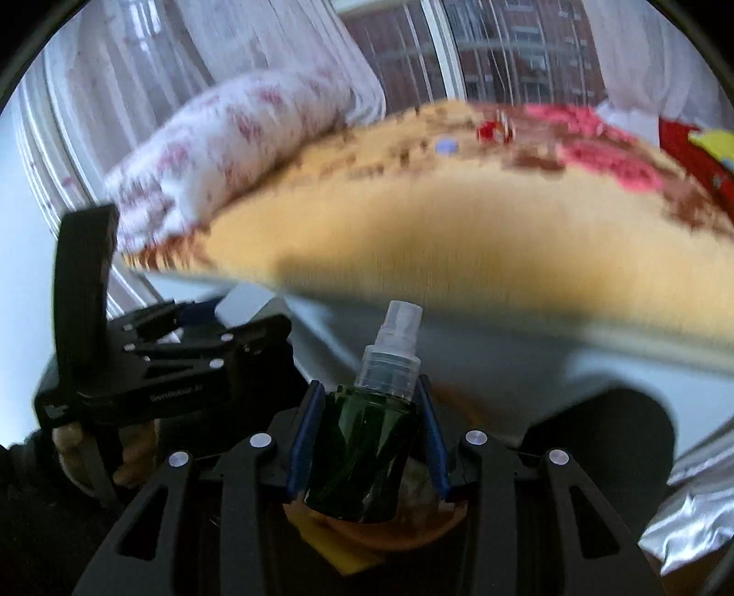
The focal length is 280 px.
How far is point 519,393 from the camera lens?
30.8 cm

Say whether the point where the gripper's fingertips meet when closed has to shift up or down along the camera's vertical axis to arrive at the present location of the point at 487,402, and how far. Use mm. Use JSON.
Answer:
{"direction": "down", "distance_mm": 84}

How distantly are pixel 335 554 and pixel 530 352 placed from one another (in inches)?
13.31

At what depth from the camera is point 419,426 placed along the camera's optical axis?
10.1cm

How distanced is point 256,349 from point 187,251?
0.340 metres

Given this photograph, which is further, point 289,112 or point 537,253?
point 289,112

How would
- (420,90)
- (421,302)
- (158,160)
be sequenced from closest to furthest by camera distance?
(421,302)
(158,160)
(420,90)

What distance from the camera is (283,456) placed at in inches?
2.86

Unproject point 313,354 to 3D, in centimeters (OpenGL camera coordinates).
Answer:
(-10.4, -6.7, -51.4)

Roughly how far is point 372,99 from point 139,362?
88.9cm

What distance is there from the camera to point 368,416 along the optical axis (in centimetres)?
9.4

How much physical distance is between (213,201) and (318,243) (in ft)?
0.931

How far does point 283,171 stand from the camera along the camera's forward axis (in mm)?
539

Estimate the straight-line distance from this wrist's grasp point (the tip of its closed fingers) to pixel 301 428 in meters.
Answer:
0.050

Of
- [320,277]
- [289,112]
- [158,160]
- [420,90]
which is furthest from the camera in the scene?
[420,90]

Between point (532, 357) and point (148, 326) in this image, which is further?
point (532, 357)

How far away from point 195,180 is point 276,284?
0.851 feet

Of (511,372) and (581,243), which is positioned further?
(511,372)

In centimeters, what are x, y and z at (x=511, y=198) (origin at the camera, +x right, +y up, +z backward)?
(12.2, 10.3, -20.5)

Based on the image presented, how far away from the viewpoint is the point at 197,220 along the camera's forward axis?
15.11 inches

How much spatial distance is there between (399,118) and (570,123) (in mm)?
456

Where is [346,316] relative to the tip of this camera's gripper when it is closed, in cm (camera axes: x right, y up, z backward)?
(-3.0, 3.9, -22.2)

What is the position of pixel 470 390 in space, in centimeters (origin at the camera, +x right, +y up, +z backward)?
(13.8, -10.0, -36.0)

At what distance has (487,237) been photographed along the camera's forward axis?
0.609 feet

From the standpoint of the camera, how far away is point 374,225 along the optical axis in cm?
23.4

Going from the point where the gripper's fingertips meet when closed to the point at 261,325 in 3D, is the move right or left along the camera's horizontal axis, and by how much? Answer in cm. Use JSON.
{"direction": "left", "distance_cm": 6.6}

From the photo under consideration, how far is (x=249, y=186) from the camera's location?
49.7cm
